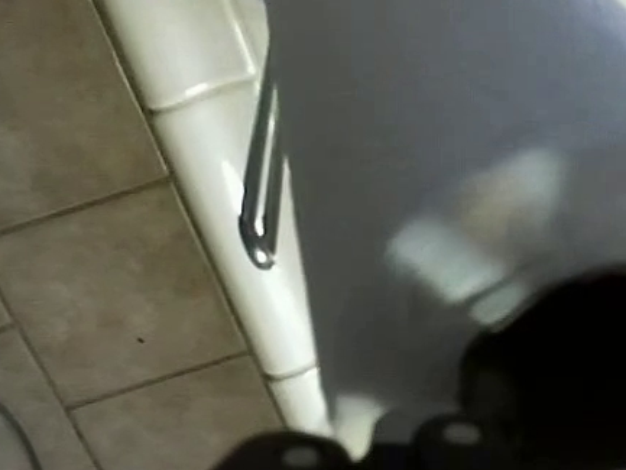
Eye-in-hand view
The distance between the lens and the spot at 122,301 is 1.57 m.
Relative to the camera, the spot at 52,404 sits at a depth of 1.64 m.
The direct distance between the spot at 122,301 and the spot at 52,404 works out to 0.21 m.
